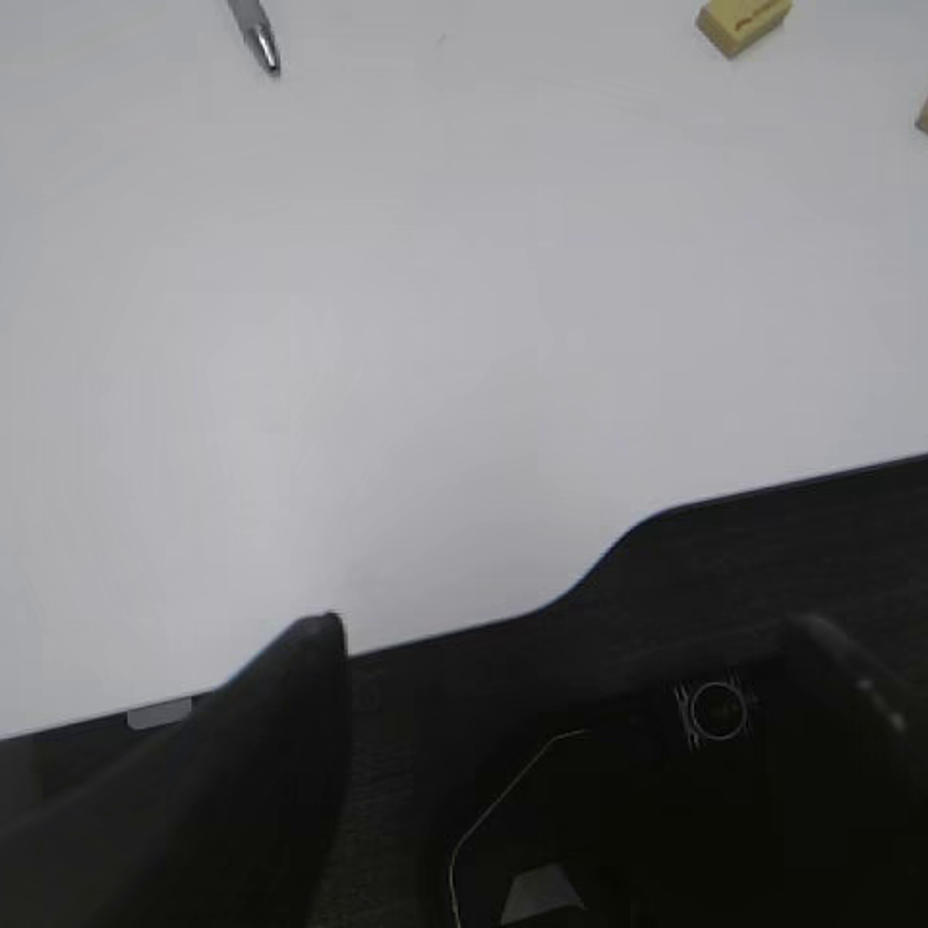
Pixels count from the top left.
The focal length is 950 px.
<question>Report fingertip-to-grey pen located at column 256, row 39 range. (in centimetres) Number only.</question>
<answer>30.5</answer>
